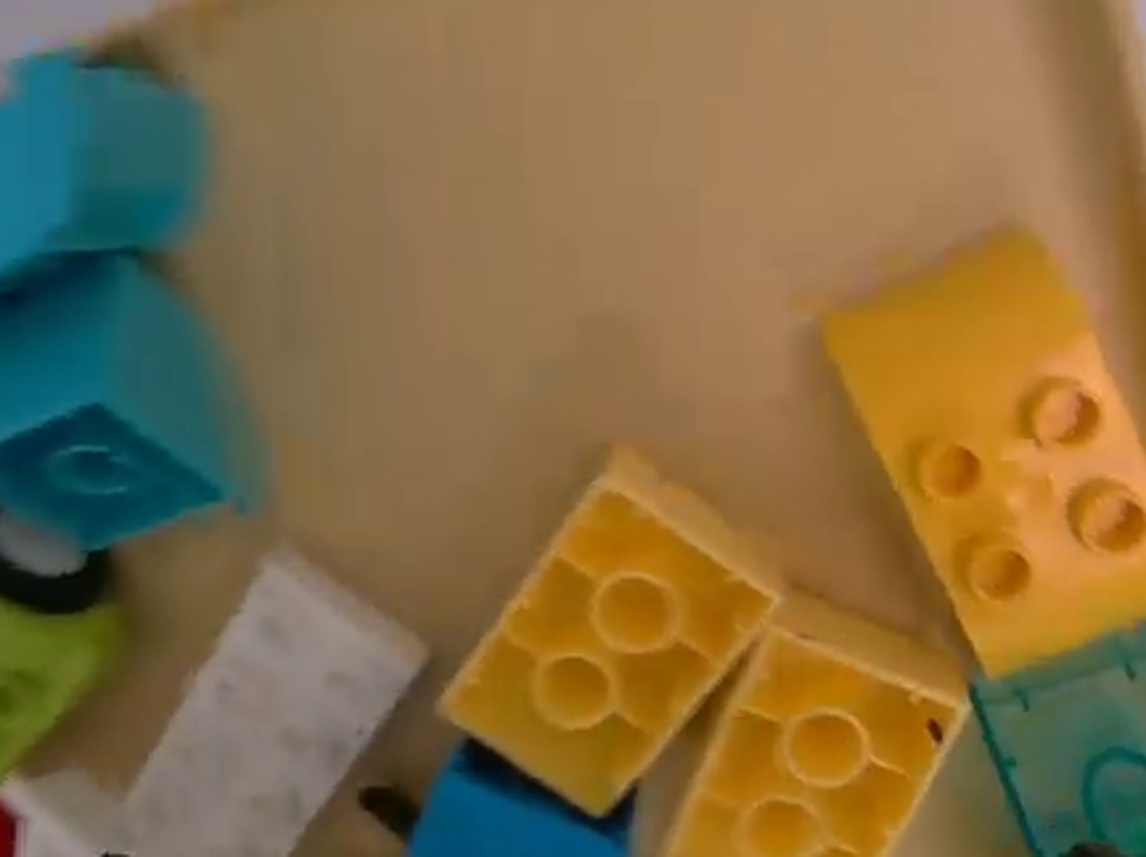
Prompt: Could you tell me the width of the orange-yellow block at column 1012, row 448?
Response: Approx. 3.2 centimetres.

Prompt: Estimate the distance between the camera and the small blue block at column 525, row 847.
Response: Approx. 16.2 centimetres.

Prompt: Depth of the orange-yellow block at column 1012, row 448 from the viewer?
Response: Approx. 14.3 centimetres.

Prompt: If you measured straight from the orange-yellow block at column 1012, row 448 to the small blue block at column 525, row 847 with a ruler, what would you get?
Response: Approx. 9.4 centimetres.

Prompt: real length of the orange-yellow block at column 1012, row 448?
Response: Approx. 6.0 centimetres.

